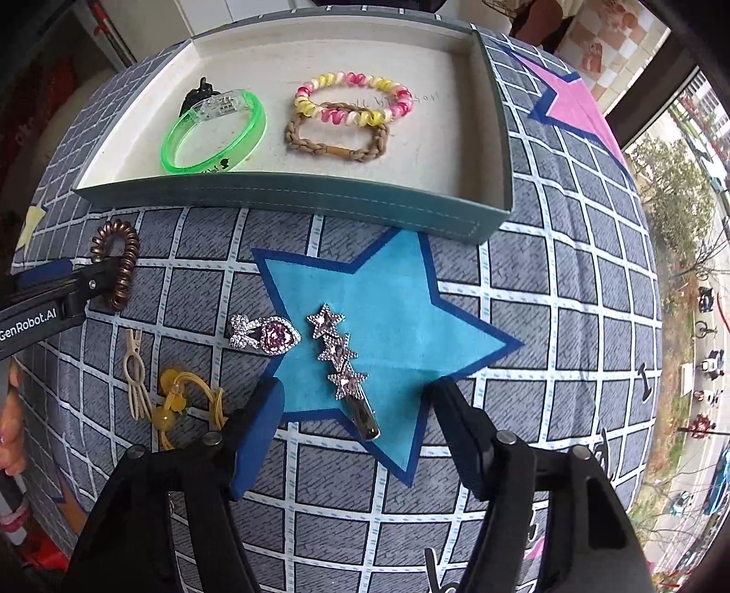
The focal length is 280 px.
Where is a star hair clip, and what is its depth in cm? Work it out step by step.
Pixel: (336, 351)
Endpoints: (320, 309), (371, 440)
Size in pixels = sqrt((371 - 320)^2 + (440 - 309)^2) = 141 px
Actual size ≈ 6.3 cm
Depth = focal length * actual size / size in pixels = 280 * 6.3 / 141 = 12.5 cm
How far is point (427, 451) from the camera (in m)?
0.116
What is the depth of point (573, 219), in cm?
13.4
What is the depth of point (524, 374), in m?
0.120
